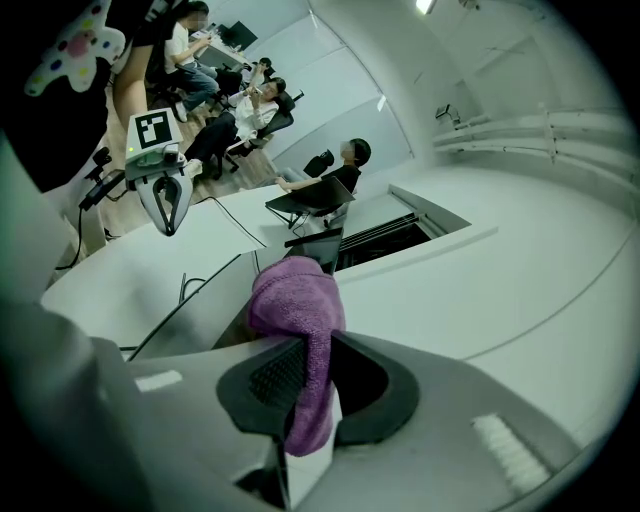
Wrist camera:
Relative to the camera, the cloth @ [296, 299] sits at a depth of 11 cm.
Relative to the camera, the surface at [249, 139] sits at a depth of 122 cm.
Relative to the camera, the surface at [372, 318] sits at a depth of 54 cm.
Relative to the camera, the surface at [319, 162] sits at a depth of 186 cm.
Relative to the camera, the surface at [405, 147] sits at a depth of 216 cm.
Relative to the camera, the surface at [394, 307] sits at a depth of 53 cm.
